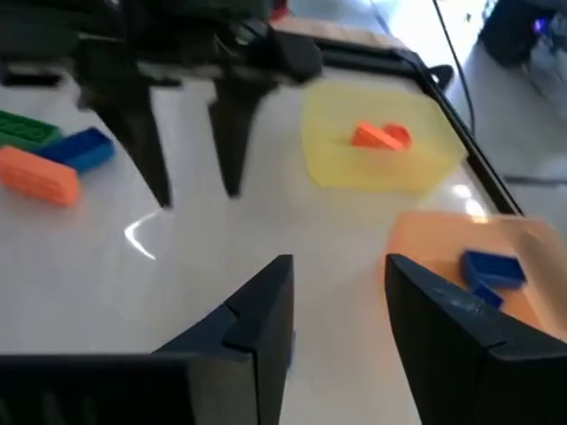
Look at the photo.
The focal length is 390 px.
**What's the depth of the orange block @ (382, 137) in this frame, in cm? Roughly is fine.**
Approx. 48 cm

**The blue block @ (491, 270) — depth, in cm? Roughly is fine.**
Approx. 39 cm

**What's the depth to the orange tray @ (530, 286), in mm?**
Approx. 407 mm

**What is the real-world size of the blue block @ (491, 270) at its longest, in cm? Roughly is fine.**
Approx. 6 cm

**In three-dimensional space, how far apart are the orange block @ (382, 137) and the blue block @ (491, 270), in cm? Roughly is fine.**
Approx. 20 cm

